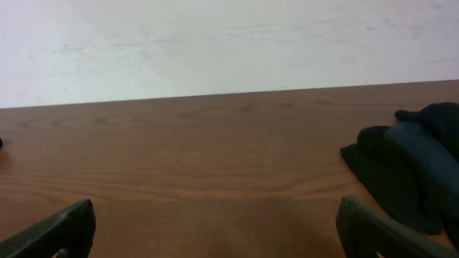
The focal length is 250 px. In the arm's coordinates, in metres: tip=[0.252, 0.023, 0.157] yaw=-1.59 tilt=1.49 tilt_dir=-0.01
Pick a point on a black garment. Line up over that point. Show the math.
Black garment: pixel (384, 170)
Going straight down, the gripper lands: below the image
Gap right in the image ≈ 0.203 m
Gap up in the image ≈ 0.189 m
Image right, in the arm's axes = (cos(yaw), sin(yaw)) = (cos(-1.59), sin(-1.59)) = (-0.019, -1.000)
Image up, in the arm's axes = (-sin(yaw), cos(yaw)) = (1.000, -0.019)
Move = gap right * image right + gap up * image up = 0.203 * (-0.019, -1.000) + 0.189 * (1.000, -0.019) = (0.185, -0.207) m
New position = tip + move = (0.252, 0.023) + (0.185, -0.207) = (0.437, -0.184) m
Distance to move = sqrt(0.185^2 + (-0.207)^2) = 0.278 m
Lined up before moving (within 0.02 m)? 0.278 >= 0.02, so no
